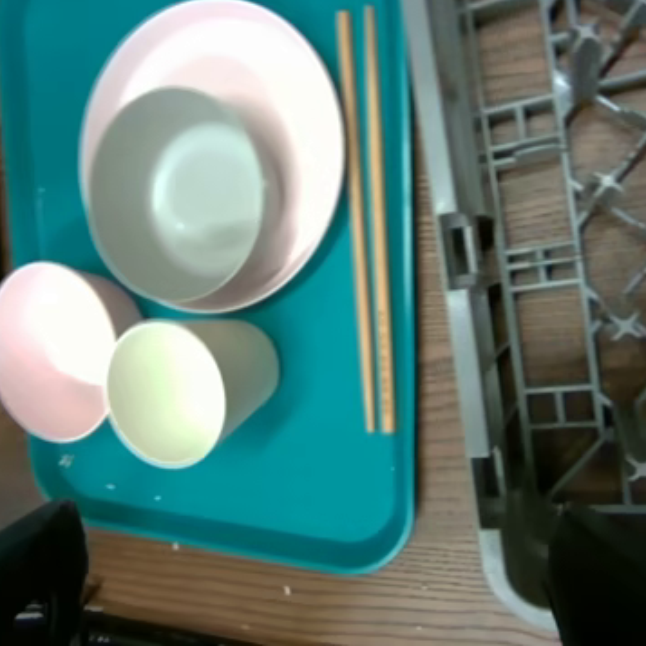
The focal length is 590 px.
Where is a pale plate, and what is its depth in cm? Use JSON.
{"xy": [218, 47], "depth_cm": 35.1}
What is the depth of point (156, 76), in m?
0.37
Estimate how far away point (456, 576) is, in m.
0.34
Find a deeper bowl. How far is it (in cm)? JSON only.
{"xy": [181, 196], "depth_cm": 37.7}
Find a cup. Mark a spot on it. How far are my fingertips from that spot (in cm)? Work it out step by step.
Where the fingertips would meet: at (314, 533), depth ≈ 9.5 cm
Cup: at (194, 371), depth ≈ 32.3 cm
Forward = object depth - fingertip depth = 32.3 - 9.5 = 22.8 cm
Right of the fingertips ≈ -6.6 cm
Down from the fingertips ≈ -0.5 cm
Straight-line distance = √(forward² + right² + down²) = √(22.8² + (-6.6)² + (-0.5)²) = 23.7 cm
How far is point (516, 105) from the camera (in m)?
0.28
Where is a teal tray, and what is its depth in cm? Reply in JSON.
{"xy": [297, 498], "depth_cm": 37.6}
